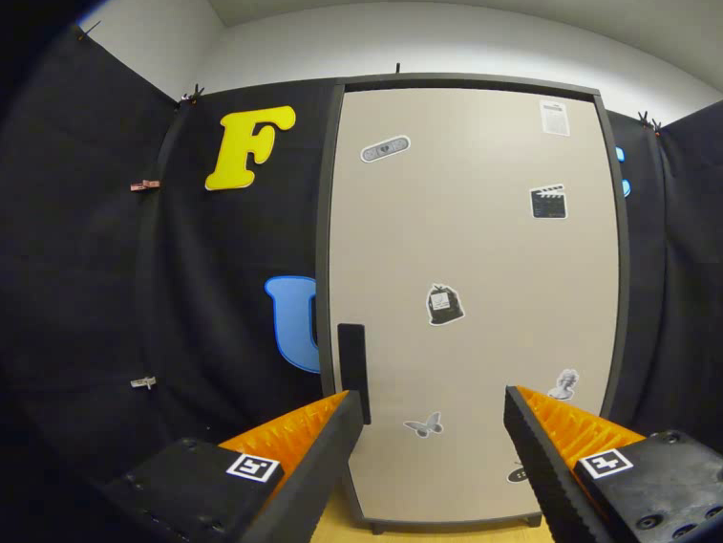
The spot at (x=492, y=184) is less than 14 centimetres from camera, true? Nope
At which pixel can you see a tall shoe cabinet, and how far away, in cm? (x=474, y=286), 34.3 centimetres
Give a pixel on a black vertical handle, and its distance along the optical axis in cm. (x=353, y=372), 36.9 centimetres
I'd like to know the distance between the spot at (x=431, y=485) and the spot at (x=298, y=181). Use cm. 95.1
